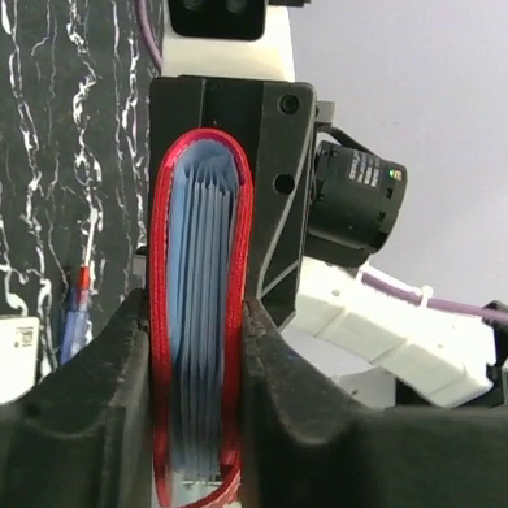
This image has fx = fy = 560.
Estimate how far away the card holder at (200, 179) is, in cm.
12.0
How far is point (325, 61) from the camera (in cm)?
73.8
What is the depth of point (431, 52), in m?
0.696
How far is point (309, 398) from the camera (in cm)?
8.0
